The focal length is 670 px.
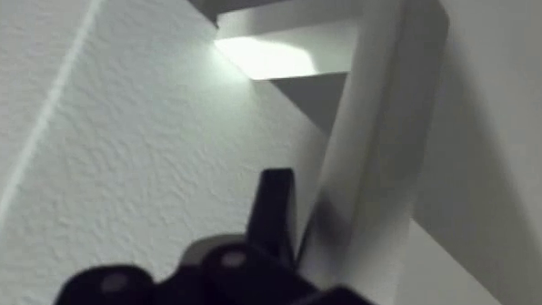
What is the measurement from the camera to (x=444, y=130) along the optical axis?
0.542 meters

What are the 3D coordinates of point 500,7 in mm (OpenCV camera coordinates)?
(236, -149, 657)

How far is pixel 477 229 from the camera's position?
22.38 inches

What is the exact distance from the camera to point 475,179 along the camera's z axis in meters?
0.576

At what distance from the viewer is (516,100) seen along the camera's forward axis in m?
0.658

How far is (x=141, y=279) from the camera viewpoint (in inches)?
4.45

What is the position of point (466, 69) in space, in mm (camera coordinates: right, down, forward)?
(177, -75, 583)

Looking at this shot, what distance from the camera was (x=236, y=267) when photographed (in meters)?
0.116

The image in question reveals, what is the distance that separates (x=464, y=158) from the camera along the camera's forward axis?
0.565m

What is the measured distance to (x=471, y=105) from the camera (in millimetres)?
580

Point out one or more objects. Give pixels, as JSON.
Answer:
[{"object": "handle", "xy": [383, 114]}]
